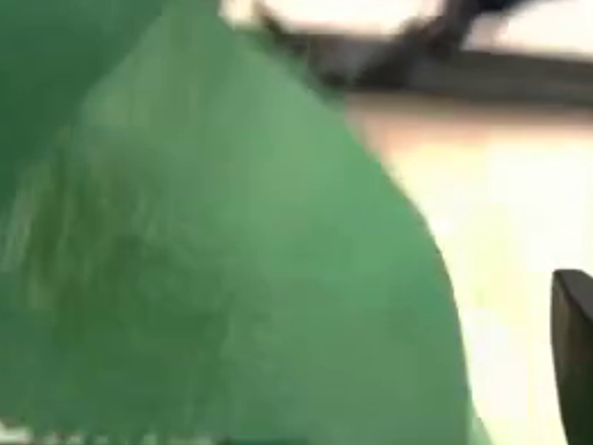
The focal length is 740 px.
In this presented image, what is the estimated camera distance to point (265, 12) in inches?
22.87

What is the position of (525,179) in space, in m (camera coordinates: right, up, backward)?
(0.155, 0.029, -0.482)

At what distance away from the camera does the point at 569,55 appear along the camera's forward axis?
0.566 m

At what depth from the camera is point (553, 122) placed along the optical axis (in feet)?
1.749

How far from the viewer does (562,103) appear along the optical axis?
53.2 cm

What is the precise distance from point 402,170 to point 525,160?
3.61 inches

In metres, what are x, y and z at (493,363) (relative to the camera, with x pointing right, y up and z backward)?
(0.101, -0.072, -0.370)

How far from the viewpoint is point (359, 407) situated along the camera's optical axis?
0.215ft

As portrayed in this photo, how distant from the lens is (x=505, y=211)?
457 millimetres

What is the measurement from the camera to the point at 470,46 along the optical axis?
0.564 meters

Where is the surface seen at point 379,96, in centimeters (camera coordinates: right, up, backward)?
(6.1, 9.1, -53.1)

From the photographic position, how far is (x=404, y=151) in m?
0.494

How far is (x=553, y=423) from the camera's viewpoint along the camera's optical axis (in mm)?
346
